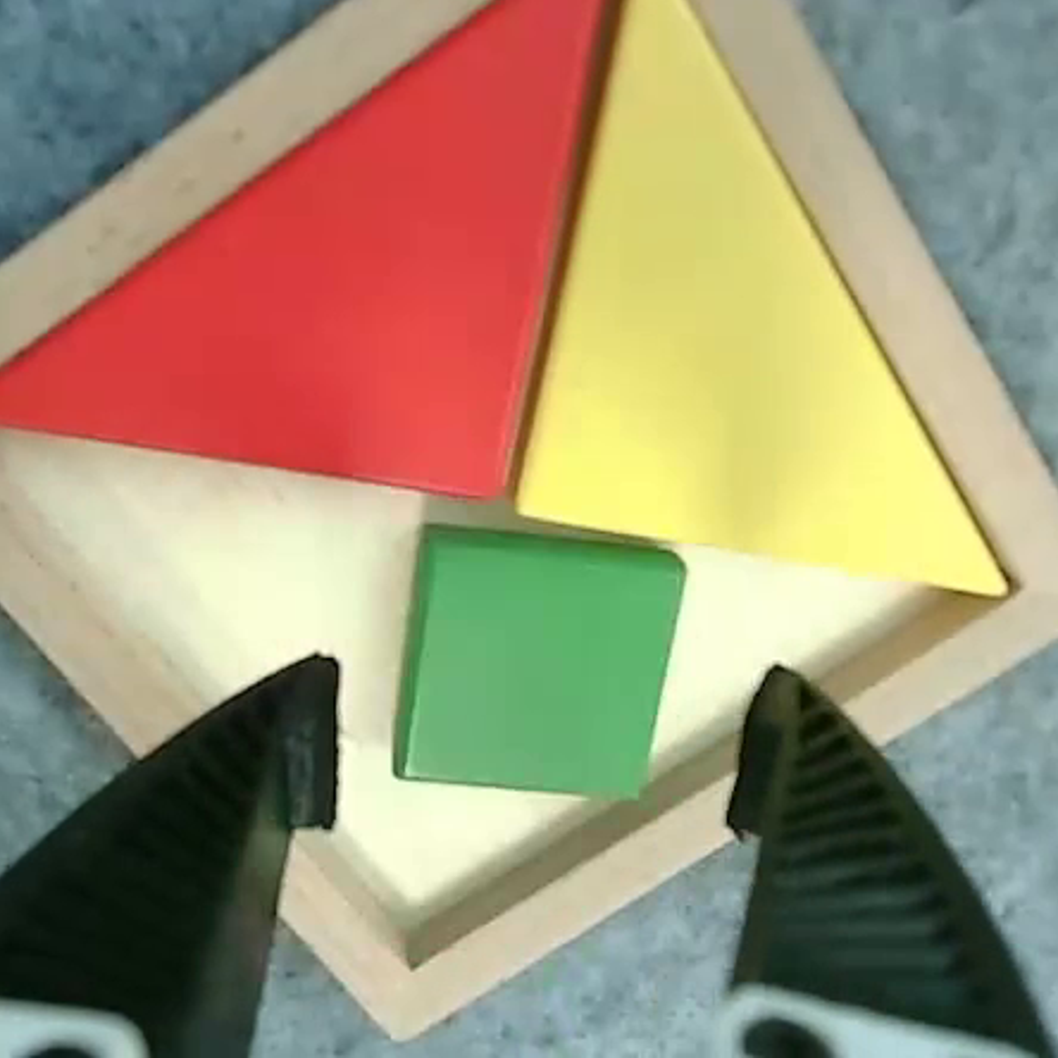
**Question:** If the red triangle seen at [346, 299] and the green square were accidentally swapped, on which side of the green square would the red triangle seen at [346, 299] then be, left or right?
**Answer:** right

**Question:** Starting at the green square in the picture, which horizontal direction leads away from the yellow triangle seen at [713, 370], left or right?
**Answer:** left

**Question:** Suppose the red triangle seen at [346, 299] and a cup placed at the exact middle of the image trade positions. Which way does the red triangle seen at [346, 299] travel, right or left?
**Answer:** right

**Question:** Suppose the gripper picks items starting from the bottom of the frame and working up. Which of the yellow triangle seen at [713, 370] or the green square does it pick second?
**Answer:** the yellow triangle

